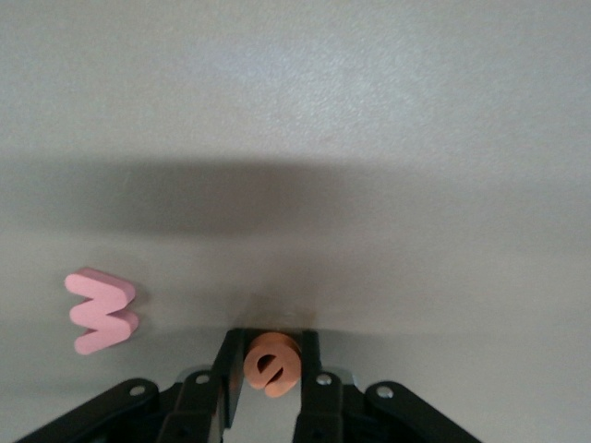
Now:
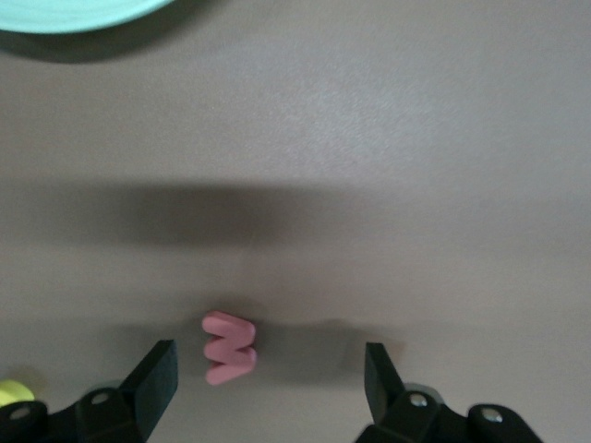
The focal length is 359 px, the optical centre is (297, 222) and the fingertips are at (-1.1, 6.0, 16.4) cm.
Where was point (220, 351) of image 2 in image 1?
[89, 315]
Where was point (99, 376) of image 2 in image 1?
out of view
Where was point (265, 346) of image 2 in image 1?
[151, 313]
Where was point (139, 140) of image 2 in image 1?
out of view
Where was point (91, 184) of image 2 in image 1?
out of view
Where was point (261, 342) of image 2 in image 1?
[146, 308]
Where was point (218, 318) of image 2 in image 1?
[87, 277]
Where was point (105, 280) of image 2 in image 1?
out of view
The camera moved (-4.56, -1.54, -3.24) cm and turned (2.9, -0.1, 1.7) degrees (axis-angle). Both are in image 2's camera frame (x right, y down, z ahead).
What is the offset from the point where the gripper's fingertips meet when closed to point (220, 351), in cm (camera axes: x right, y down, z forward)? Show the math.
In image 1: (89, 315)
Lens distortion: small
Without the rotation = (89, 315) rotated by (-2.9, 0.1, -1.7) degrees = (90, 341)
Parallax in x = 90 - 220 = -130 px
Pixels from centre = 90 - 297 = -207 px
Depth = (focal length × move right - pixels from centre × move ahead) / parallax = (359 × (-4.56) - (-207) × (-3.24)) / (-130) = (-1637.04 - 670.68) / (-130) = -2307.72 / (-130) = 17.8 cm
Right of the camera = (x - centre x) × depth / focal length = (220 - 297) × 17.8 / 359 = -3.8 cm
Down from the camera = (y - centre y) × depth / focal length = (351 - 222) × 17.8 / 359 = 6.4 cm
From the fingertips = (right, down, depth) - fingertips = (-3.8, 6.4, 17.8) - (-1.1, 6.0, 16.4) = (-2.7, 0.4, 1.4) cm
Would the fingertips close on that exact spot? maybe
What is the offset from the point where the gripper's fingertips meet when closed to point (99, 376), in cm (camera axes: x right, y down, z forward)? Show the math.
In image 1: out of view, so can't triangulate
Depth by eye ≈ 18.3 cm
Right of the camera ≈ -10.3 cm
Down from the camera ≈ 7.9 cm
From the fingertips = (right, down, depth) - fingertips = (-10.3, 7.9, 18.3) - (-1.1, 6.0, 16.4) = (-9.2, 1.9, 1.9) cm
Would the fingertips close on that exact spot? no
